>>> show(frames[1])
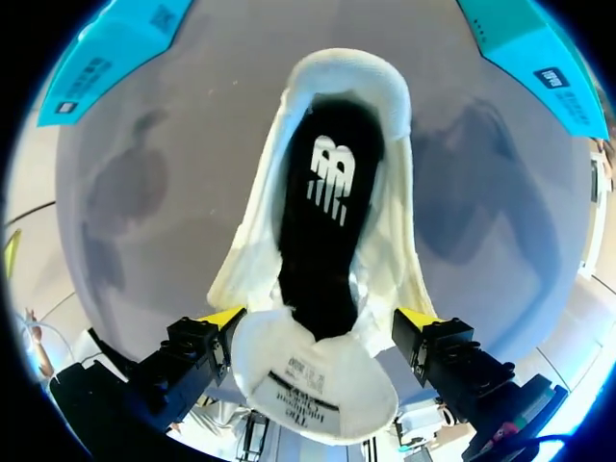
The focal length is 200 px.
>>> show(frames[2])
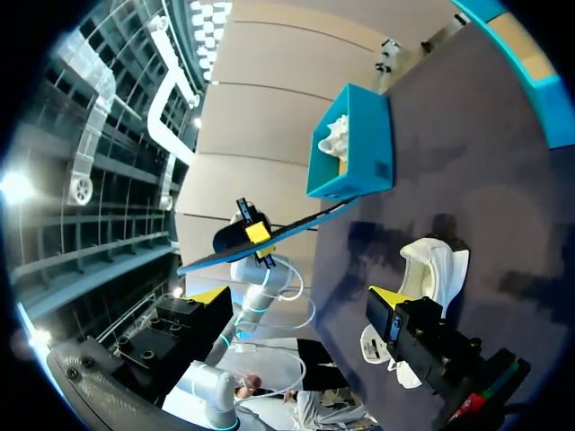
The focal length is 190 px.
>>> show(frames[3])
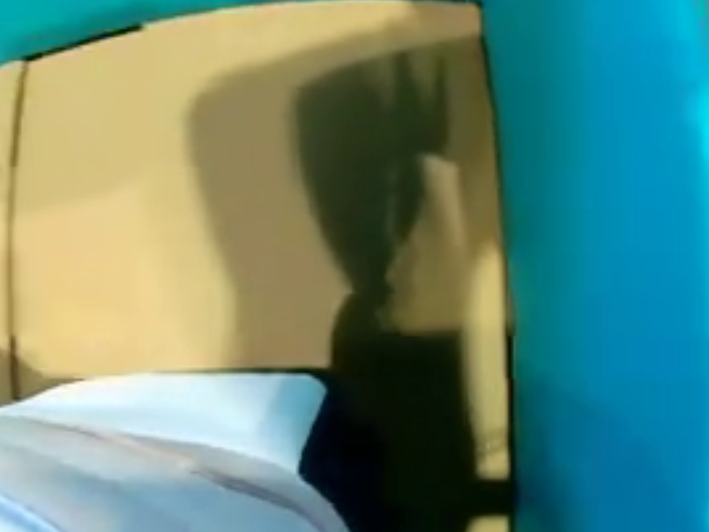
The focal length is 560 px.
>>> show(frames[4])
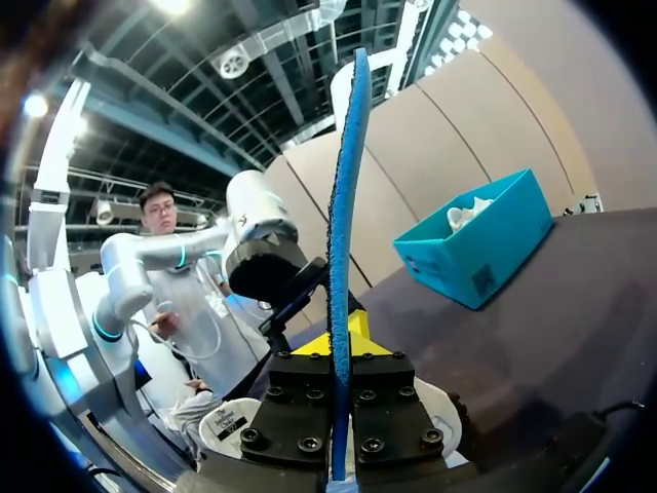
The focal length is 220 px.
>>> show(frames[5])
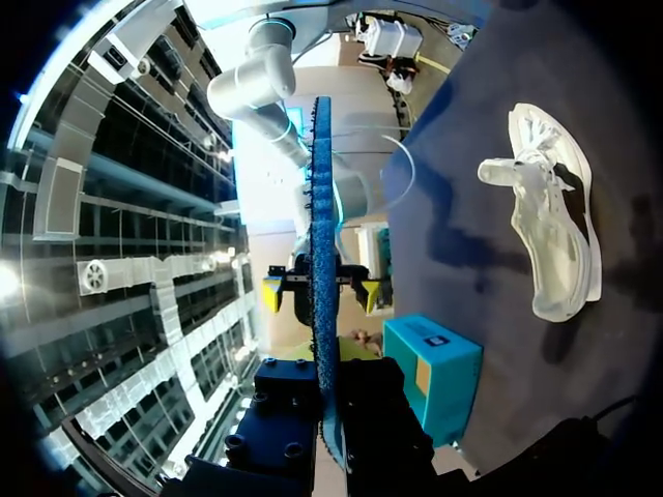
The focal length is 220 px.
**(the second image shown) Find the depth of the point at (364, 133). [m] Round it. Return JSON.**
{"estimate_m": 0.43}

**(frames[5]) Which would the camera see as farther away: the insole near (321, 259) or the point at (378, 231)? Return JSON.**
{"estimate": "point at (378, 231)"}

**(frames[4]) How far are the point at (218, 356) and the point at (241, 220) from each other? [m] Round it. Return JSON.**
{"estimate_m": 0.69}

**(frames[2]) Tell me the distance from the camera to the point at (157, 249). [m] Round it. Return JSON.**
{"estimate_m": 5.14}

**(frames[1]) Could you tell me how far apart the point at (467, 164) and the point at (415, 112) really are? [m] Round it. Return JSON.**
{"estimate_m": 0.08}

